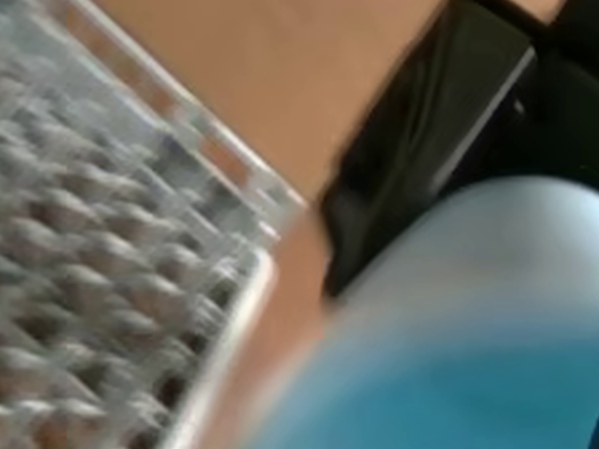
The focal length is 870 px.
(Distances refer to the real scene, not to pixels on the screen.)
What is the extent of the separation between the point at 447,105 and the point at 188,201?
666 millimetres

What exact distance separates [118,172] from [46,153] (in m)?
0.075

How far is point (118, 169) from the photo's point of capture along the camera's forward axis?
2.575 ft

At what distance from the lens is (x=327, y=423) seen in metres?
0.120

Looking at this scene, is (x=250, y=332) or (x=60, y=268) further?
(x=250, y=332)

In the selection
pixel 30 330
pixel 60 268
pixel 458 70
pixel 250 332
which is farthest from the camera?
pixel 250 332

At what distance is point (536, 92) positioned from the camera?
0.201 meters

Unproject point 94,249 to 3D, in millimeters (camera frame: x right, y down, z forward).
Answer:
(-166, 20, 699)

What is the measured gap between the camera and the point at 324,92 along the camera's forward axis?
96.2cm

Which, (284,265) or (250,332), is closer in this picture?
(250,332)

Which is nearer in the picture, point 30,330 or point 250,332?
point 30,330

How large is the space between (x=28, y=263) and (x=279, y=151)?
1.384 ft

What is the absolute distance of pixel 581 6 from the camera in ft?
0.709

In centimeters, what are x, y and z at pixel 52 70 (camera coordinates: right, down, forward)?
(-22.8, -14.1, 77.8)

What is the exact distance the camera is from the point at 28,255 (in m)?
0.646

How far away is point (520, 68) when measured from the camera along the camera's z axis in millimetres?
191

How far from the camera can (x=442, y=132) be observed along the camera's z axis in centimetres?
16.7

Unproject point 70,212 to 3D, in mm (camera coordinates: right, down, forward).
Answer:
(-188, -10, 704)

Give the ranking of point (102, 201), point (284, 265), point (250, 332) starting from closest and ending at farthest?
1. point (102, 201)
2. point (250, 332)
3. point (284, 265)

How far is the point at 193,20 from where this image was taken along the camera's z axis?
96.0cm

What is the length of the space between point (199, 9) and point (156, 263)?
34.6cm

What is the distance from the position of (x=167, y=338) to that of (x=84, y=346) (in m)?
0.080

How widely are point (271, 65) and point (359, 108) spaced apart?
0.109 metres
